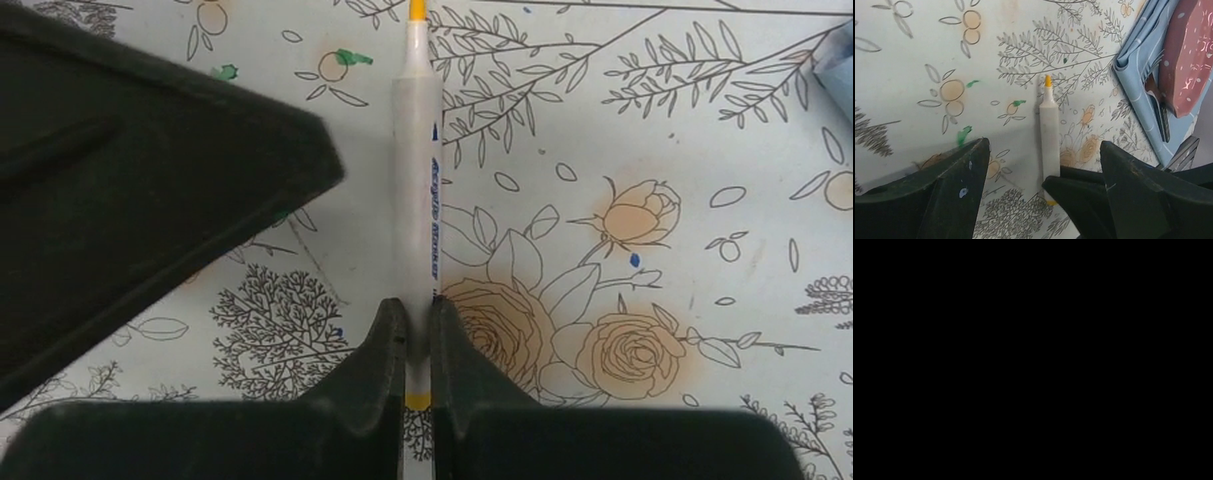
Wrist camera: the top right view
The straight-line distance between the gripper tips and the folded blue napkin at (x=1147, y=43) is 171 mm.
